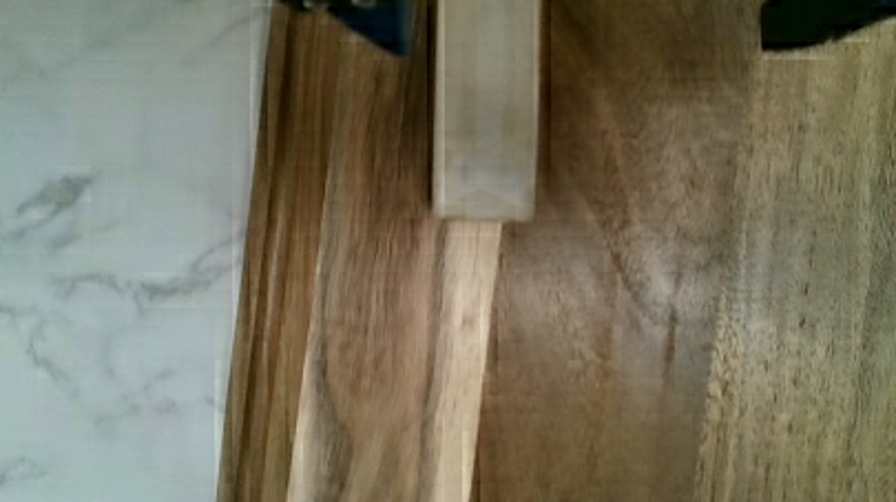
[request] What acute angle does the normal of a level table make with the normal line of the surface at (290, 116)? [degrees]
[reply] 11
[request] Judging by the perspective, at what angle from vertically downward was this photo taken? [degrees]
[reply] 9
